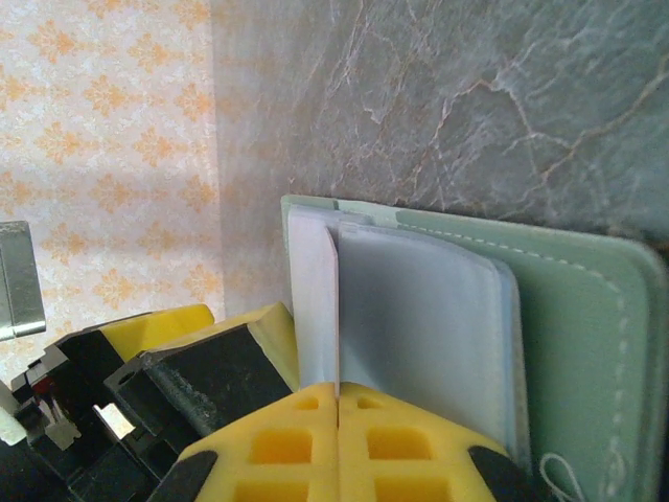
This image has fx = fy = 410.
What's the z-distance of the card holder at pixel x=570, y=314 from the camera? 2.3 in
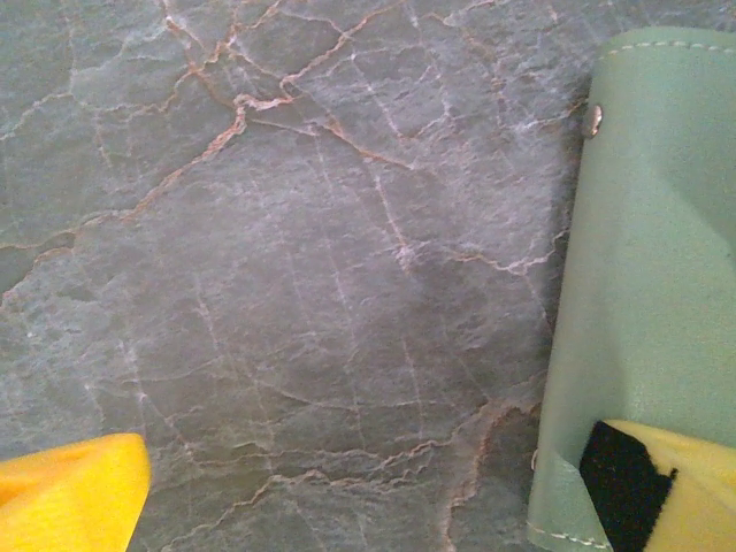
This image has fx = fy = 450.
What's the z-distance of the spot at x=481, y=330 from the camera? 4.1 in
